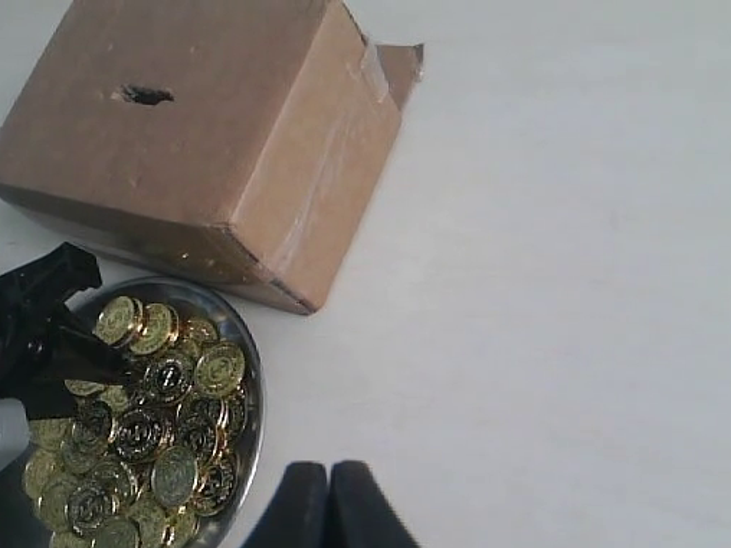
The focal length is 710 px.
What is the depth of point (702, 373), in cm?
32.0
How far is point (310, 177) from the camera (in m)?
0.368
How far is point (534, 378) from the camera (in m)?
0.350
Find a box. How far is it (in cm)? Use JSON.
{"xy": [206, 140], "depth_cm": 35.1}
